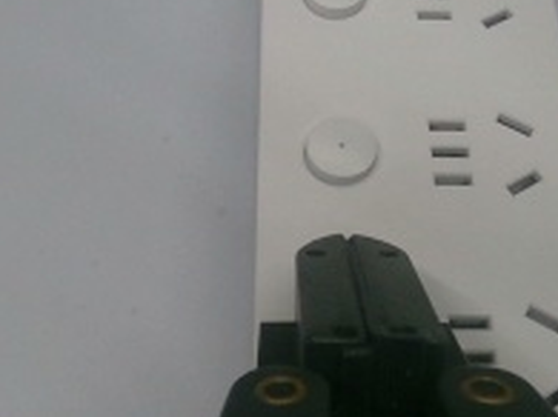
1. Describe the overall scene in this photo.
A white power strip with slotted sockets and round buttons lies on a plain, pale grey-blue surface. A dark gripper with two fingers side by side reaches in from the bottom edge, over part of the strip.
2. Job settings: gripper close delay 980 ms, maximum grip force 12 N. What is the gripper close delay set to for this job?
980 ms
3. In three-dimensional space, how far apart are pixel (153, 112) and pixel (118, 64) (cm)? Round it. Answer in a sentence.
Going straight from pixel (153, 112) to pixel (118, 64) covers 2 centimeters.
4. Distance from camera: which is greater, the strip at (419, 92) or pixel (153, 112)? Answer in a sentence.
Comparing the strip at (419, 92) with pixel (153, 112), the object at greater depth is pixel (153, 112).
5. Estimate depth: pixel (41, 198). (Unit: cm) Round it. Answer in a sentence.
The estimated depth of pixel (41, 198) from the camera is 16 centimeters.
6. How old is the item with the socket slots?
The photo doesn't show its age, so I can't tell.
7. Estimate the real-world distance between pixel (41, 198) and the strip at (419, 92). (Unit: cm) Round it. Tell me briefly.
Straight-line distance, pixel (41, 198) to the strip at (419, 92): 9 centimeters.
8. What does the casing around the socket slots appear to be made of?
It appears to be made of plastic.
